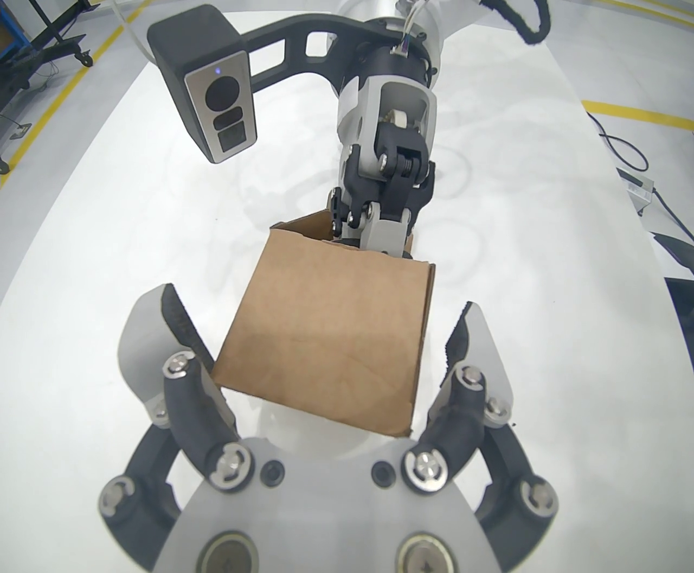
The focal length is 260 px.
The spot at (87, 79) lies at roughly 1.475 m from the camera.
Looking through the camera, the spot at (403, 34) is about 0.133 m away.
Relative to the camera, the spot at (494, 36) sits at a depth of 0.365 m.
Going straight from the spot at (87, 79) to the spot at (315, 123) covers 2.278 m.
